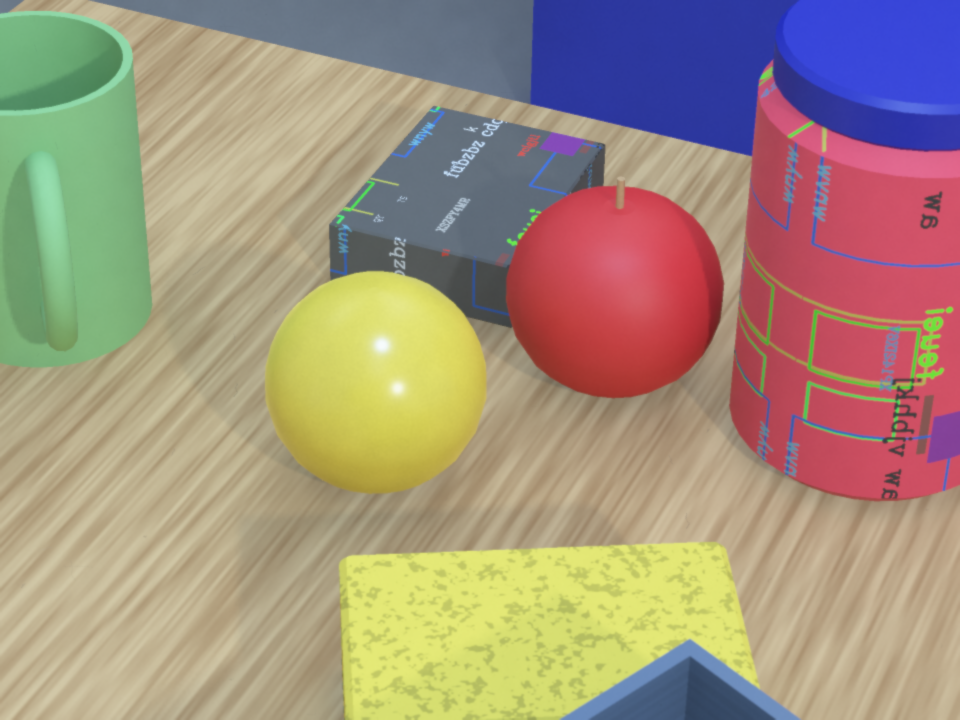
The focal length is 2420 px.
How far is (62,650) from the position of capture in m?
0.678

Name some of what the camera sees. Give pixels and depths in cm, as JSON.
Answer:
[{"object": "box", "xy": [460, 205], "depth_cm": 82.3}]

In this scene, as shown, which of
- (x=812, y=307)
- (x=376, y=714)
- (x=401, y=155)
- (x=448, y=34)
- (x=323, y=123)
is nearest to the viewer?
(x=376, y=714)

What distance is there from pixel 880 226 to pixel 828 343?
0.044 metres

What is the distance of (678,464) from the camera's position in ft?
2.460

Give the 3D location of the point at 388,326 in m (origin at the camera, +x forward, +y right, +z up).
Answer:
(0.697, -0.026, 0.010)

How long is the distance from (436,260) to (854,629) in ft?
0.656

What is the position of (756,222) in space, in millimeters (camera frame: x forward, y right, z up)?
(710, 81, 40)

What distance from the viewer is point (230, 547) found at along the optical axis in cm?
71.5

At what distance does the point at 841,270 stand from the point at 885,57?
61 mm

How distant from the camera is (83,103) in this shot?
2.422 ft

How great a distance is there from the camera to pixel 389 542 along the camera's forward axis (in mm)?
718

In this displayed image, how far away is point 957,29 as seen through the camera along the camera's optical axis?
0.690 meters

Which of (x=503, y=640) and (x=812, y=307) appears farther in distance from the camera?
(x=812, y=307)

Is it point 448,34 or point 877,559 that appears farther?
point 448,34

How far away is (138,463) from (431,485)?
0.299 feet

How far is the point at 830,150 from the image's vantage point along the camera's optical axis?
0.670 metres

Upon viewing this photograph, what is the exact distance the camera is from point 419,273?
2.657 feet
